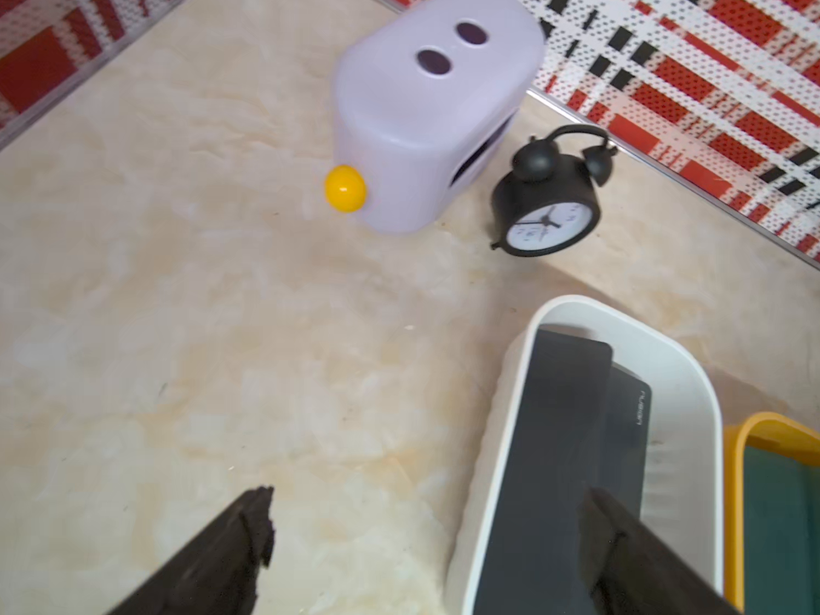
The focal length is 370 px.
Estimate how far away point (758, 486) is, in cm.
28.7
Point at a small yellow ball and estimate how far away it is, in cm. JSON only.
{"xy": [345, 185], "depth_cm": 25.5}
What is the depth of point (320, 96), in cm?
35.7
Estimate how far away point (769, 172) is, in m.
0.466
